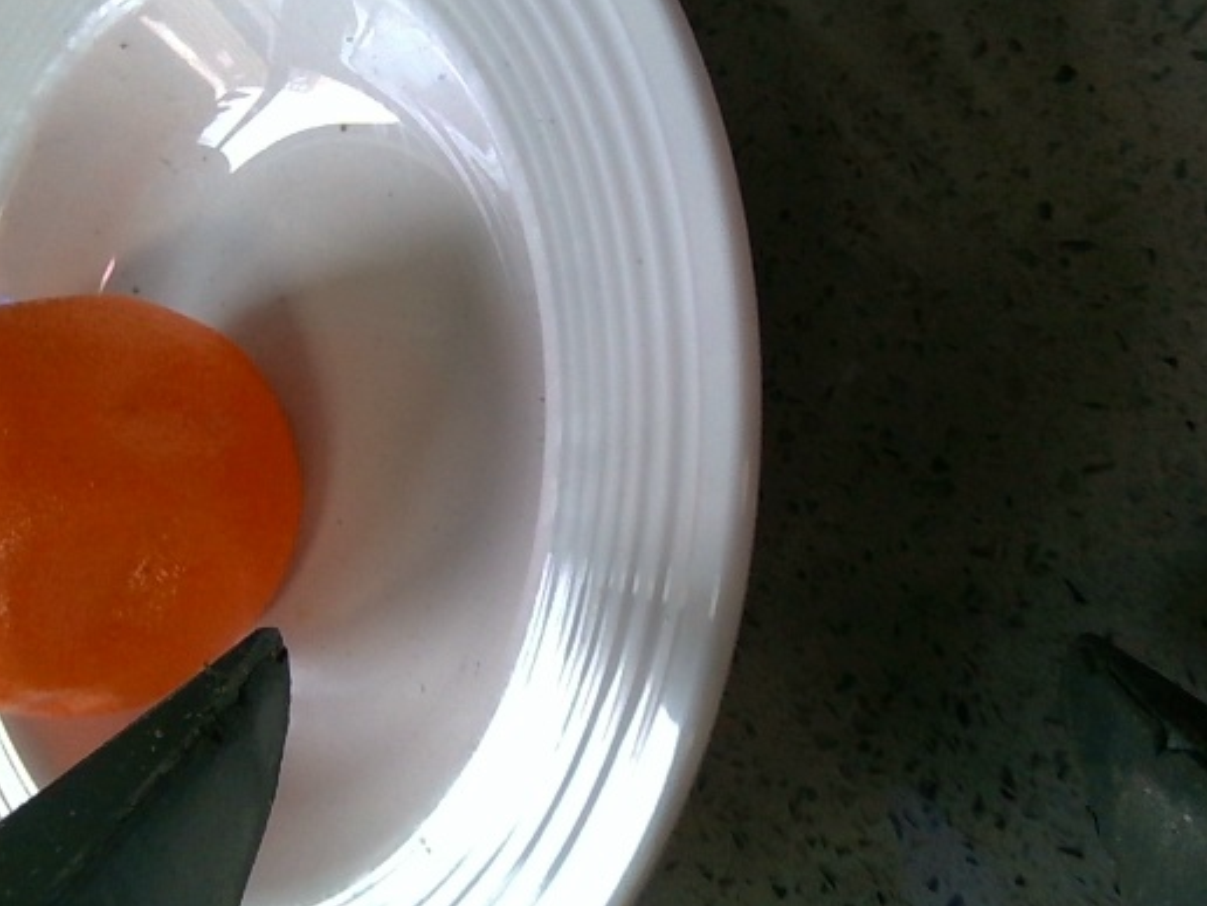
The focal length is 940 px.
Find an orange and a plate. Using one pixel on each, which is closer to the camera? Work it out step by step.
Orange: pixel (80, 481), depth ≈ 13.8 cm
Plate: pixel (382, 125), depth ≈ 15.9 cm
Depths: 13.8 < 15.9
Answer: orange
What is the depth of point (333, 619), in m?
0.167
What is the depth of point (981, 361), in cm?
11.5
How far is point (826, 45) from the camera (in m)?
0.125
